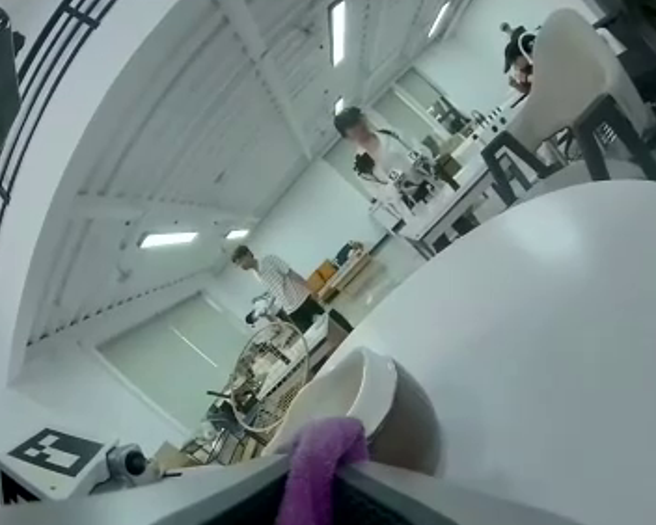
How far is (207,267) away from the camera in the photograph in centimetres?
619.8

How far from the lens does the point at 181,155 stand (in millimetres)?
3068

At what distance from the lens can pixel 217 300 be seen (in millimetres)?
6212

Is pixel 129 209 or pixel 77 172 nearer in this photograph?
pixel 77 172

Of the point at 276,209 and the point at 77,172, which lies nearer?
the point at 77,172

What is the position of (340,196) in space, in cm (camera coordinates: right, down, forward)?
(28.4, -155.3, 674.3)

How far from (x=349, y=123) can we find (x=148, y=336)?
4592 mm

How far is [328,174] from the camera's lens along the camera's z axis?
671.1 centimetres

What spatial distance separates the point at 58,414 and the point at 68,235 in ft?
6.732

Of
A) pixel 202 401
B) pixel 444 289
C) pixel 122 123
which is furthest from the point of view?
pixel 202 401

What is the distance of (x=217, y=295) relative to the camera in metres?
6.207

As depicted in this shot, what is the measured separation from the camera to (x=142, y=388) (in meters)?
3.398

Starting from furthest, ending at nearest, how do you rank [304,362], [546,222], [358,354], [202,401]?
[202,401]
[304,362]
[546,222]
[358,354]

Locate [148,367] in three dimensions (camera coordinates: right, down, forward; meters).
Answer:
(-2.848, 1.549, 3.768)

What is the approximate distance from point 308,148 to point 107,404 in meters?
5.986

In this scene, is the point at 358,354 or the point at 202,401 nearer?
the point at 358,354

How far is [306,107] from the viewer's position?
495.3cm

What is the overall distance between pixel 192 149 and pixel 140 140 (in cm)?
91.9

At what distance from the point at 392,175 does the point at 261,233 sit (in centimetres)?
532.9

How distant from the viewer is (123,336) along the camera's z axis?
12.624 ft

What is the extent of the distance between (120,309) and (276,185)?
423.7cm

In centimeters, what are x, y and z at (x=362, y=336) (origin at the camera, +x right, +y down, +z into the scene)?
(5.5, 11.5, 43.4)

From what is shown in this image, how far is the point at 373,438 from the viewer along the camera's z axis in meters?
0.119
